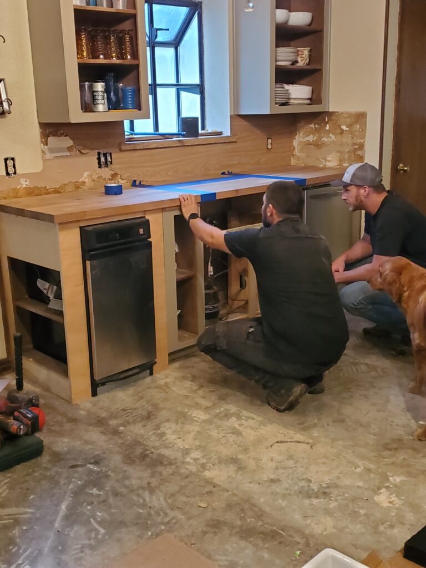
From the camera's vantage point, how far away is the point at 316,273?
103 inches

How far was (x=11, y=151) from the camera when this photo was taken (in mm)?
3148

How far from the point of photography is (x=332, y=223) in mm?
4098

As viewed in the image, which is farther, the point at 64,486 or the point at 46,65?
the point at 46,65

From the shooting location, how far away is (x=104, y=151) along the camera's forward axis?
11.6ft

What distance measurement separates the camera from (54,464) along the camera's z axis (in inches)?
94.2

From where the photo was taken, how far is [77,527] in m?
2.02

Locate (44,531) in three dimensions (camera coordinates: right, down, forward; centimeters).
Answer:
(-57, 83, 200)

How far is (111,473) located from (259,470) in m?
0.58

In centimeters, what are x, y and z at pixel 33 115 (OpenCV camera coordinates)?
(-96, -90, 320)

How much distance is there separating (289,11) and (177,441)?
3248 millimetres

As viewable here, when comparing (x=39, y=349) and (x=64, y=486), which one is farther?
(x=39, y=349)

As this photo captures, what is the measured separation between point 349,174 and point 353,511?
184cm

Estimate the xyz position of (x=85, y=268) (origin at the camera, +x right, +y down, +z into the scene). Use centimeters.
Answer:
(-60, -7, 280)

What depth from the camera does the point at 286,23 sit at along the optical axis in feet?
13.4

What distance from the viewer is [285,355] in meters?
2.73

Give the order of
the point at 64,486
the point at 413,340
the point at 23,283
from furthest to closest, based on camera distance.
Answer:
the point at 23,283, the point at 413,340, the point at 64,486

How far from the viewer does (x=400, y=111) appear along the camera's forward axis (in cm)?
411

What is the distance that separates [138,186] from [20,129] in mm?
781

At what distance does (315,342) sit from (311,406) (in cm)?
35

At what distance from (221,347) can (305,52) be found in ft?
8.05

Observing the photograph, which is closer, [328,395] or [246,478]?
[246,478]

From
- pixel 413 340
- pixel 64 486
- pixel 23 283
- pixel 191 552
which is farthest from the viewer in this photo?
pixel 23 283
